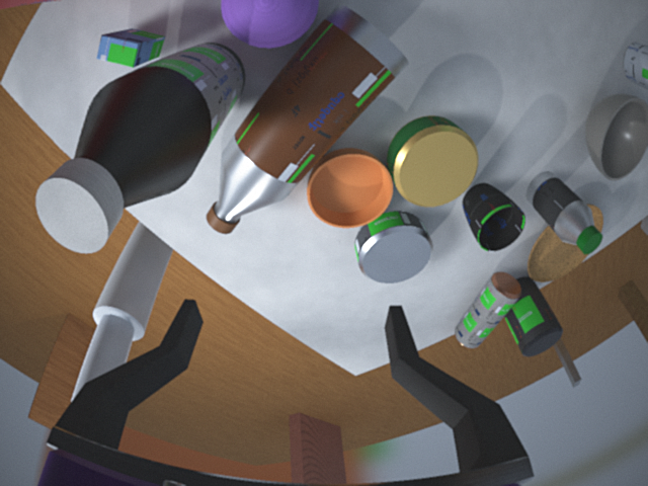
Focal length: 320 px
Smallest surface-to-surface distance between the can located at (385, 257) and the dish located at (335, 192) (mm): 13 millimeters
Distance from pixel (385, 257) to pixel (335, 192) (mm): 87 millimeters
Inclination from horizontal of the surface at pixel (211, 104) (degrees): 90°
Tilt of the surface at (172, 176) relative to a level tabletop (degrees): 65°
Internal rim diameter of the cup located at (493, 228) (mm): 57 millimeters
